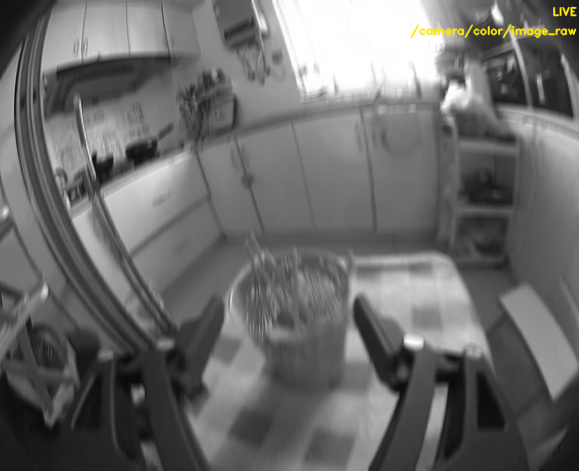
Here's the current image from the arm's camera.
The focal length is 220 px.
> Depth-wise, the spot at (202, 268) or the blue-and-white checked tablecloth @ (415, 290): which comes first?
The blue-and-white checked tablecloth @ (415, 290).
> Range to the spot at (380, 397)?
8.8 inches.
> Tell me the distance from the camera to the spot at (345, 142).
39.8 inches.
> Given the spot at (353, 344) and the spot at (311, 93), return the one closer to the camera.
The spot at (353, 344).
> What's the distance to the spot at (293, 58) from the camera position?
48.8 inches.
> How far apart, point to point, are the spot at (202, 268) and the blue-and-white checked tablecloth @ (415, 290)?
54.6 inches.
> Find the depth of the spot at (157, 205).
43.2 inches.
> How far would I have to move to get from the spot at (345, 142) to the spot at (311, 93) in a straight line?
29.4 inches.
